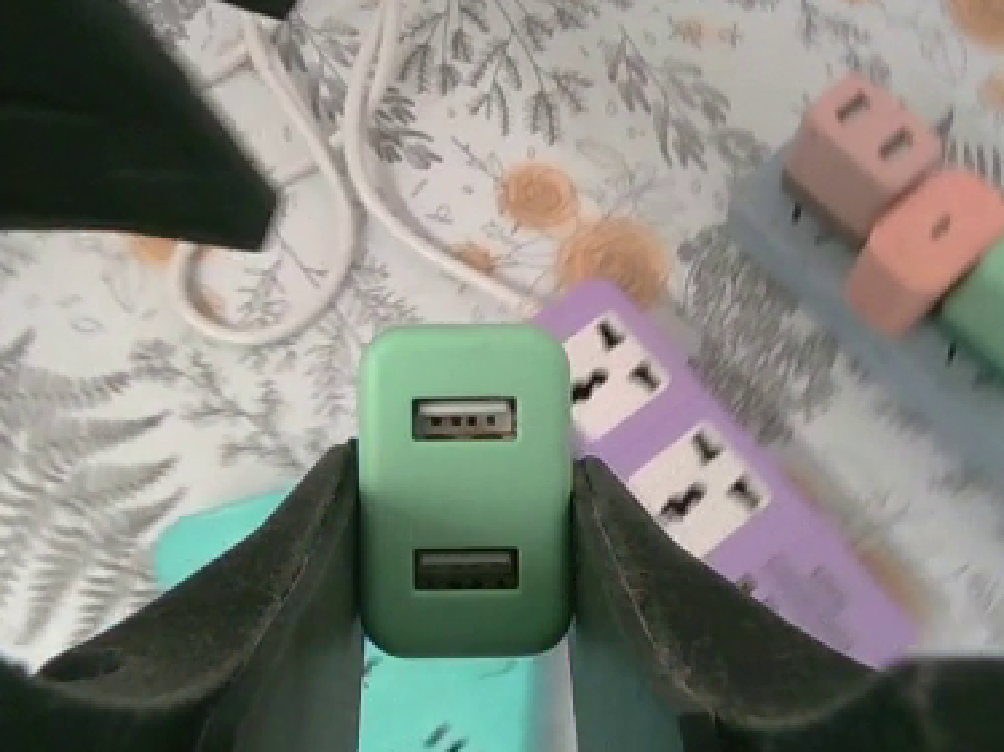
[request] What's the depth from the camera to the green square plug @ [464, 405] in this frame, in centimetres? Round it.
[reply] 13 centimetres
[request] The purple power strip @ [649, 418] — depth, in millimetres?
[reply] 347 millimetres
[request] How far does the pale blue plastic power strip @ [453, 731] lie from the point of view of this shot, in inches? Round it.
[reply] 12 inches
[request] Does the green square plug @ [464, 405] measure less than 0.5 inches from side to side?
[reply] No
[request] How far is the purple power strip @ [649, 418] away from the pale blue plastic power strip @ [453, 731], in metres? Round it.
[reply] 0.12 metres
